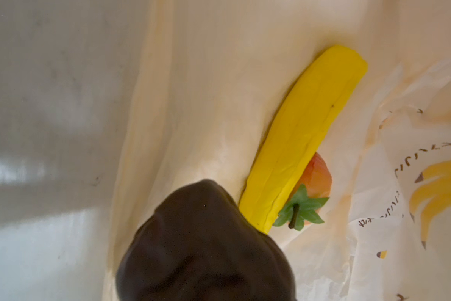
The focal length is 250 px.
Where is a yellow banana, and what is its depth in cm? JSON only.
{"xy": [303, 129], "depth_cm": 16.6}
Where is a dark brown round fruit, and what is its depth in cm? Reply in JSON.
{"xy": [205, 283], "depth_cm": 6.9}
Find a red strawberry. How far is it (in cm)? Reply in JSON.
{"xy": [317, 181], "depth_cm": 20.4}
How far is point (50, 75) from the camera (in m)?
0.068
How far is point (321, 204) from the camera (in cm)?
21.5
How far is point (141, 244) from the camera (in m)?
0.076
